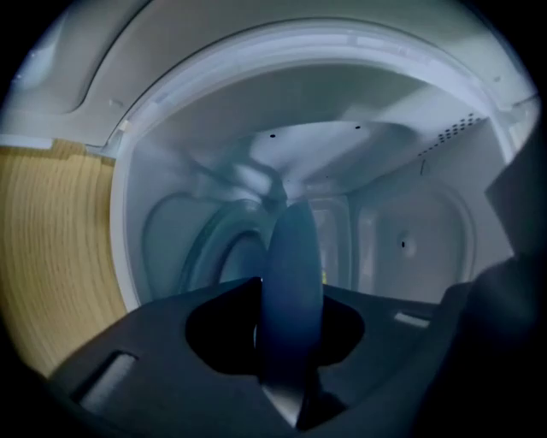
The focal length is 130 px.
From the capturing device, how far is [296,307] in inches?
2.49

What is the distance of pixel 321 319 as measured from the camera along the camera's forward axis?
0.190 ft

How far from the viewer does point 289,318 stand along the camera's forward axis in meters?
0.061

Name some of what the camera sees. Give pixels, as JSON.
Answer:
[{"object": "blue plate", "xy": [292, 273]}, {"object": "glass turntable", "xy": [214, 249]}]
